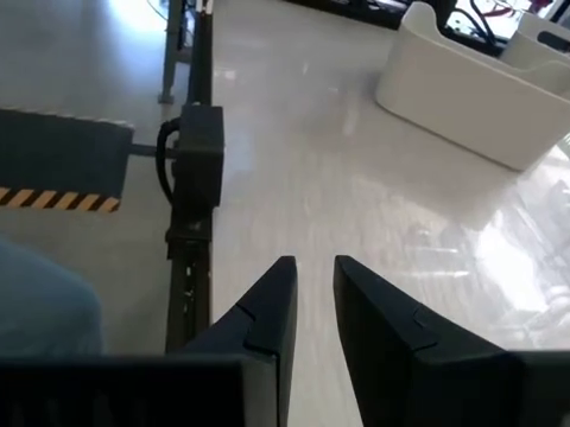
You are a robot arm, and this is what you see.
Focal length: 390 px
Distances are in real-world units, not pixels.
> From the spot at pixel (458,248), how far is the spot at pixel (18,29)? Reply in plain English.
Just about 82.8in.
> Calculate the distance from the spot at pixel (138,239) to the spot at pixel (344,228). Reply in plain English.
About 40.2in apart.
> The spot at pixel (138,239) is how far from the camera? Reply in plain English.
Roughly 46.0in.
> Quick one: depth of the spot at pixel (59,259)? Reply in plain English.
Looks like 41.7in.
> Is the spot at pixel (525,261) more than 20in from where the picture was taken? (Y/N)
N
